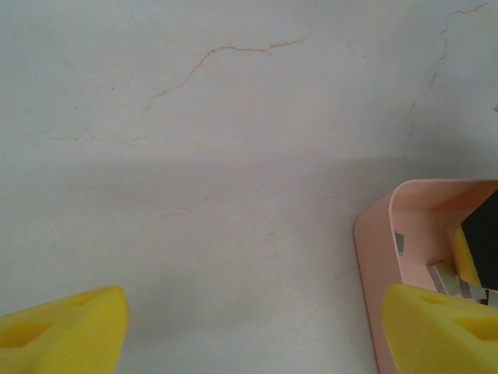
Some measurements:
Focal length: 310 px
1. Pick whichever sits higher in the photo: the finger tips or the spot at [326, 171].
The spot at [326, 171].
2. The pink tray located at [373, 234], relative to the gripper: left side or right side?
Right.
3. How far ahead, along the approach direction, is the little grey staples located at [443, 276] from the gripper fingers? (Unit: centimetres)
7.7 centimetres.
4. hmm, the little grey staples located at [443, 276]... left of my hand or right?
Right.
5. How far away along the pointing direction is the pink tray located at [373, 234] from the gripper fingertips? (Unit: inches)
2.6 inches.
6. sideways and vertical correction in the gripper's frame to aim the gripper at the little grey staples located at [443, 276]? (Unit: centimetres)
Right: 11.8 centimetres, down: 5.9 centimetres.
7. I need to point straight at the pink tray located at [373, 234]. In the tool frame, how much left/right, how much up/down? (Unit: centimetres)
Right: 6.4 centimetres, down: 2.2 centimetres.
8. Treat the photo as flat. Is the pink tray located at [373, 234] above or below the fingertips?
Above.
